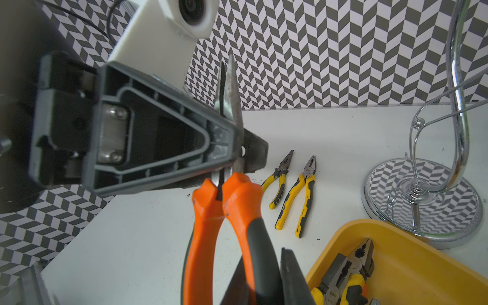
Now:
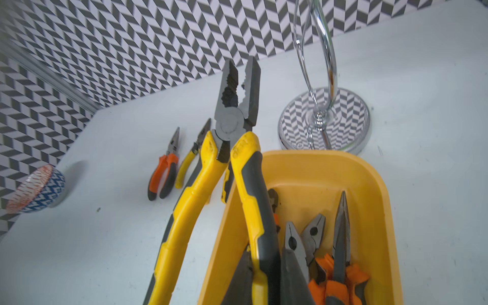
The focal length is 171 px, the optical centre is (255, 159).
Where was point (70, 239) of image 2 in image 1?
[165, 207]
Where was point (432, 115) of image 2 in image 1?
out of view
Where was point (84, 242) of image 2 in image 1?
[175, 215]
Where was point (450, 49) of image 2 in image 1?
out of view
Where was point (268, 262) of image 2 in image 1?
on the gripper
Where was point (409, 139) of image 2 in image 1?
out of view
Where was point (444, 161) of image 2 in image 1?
out of view
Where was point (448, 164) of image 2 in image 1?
out of view
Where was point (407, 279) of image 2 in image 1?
out of view
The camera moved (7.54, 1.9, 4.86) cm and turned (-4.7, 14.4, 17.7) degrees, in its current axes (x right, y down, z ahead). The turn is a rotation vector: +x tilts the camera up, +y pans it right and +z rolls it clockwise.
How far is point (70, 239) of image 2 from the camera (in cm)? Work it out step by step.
Match in image 1: (165, 207)
Lens distortion: small, but non-square pixels can throw off triangulation
Depth: about 34.1 cm
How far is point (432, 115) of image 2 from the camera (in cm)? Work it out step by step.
Match in image 1: out of view, so can't triangulate
Depth: about 23.6 cm
